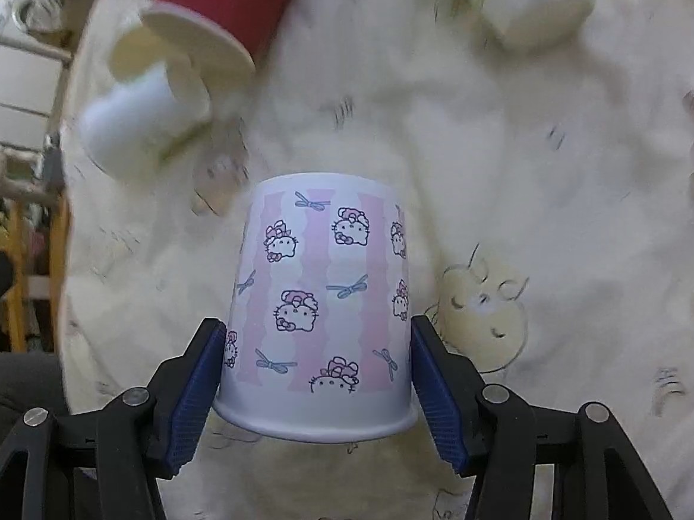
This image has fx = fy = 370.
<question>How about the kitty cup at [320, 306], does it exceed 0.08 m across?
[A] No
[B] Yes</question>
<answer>[A] No</answer>
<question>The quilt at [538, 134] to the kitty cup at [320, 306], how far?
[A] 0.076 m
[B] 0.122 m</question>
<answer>[B] 0.122 m</answer>
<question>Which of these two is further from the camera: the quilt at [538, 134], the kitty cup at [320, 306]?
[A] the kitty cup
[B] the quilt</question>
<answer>[B] the quilt</answer>
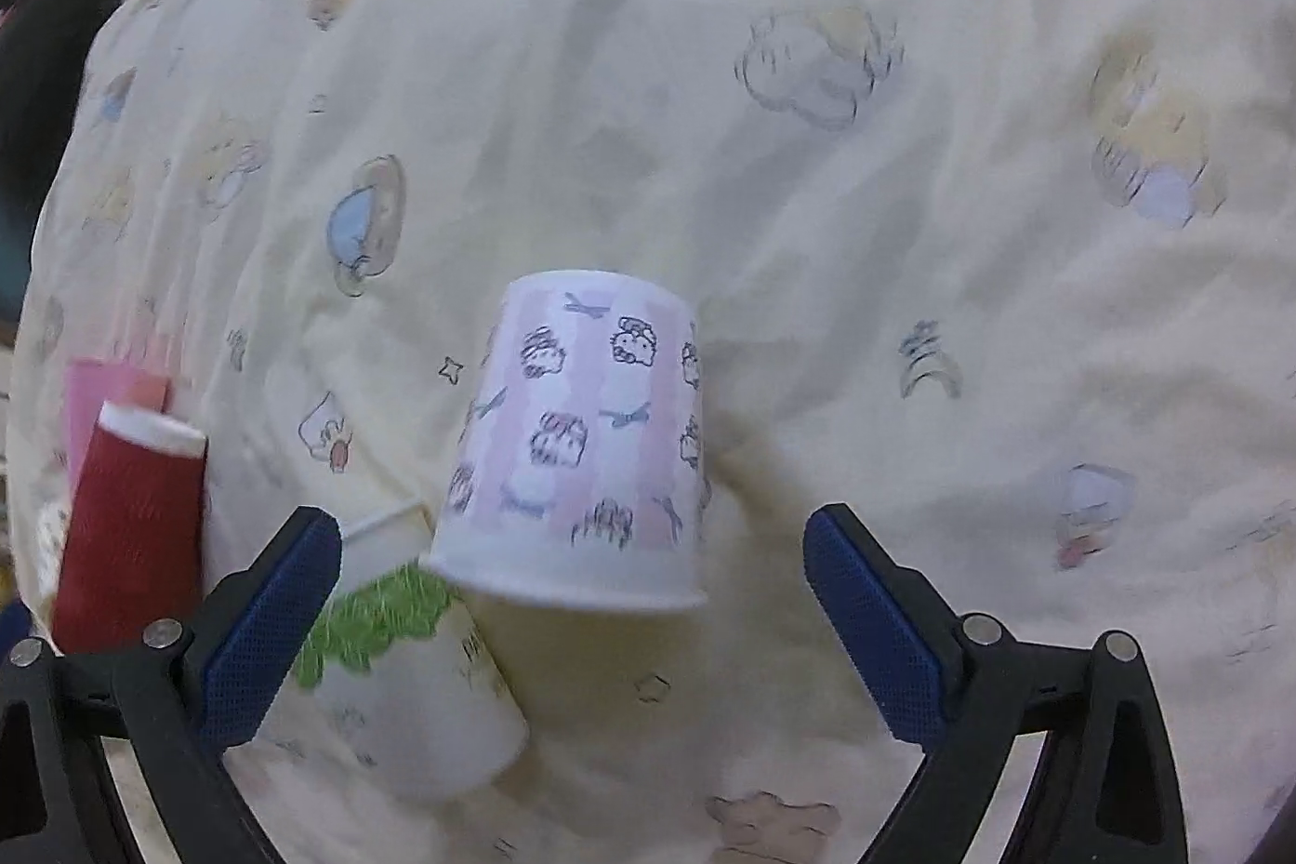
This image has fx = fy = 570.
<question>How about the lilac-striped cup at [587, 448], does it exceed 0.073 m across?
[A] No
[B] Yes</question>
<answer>[A] No</answer>
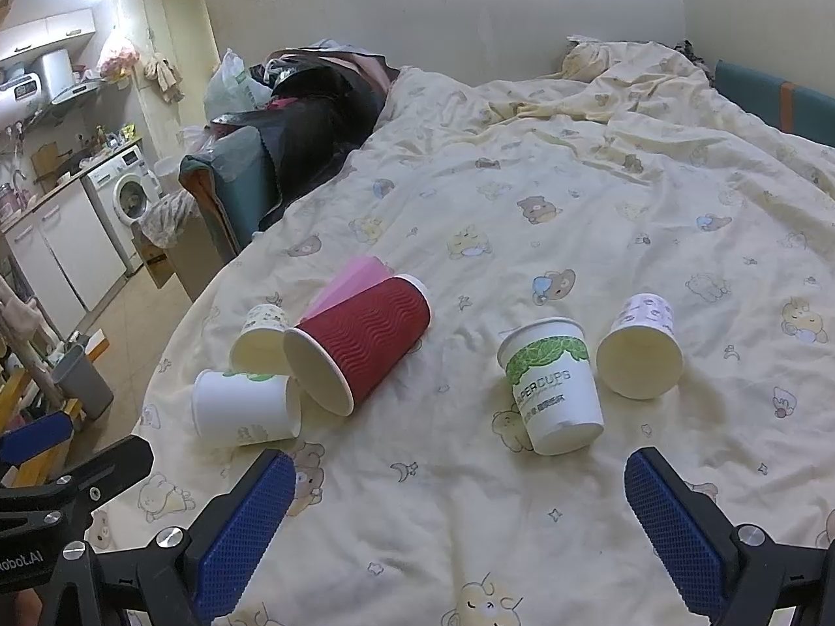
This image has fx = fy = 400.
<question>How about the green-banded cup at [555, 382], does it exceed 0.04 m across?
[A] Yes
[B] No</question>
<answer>[A] Yes</answer>
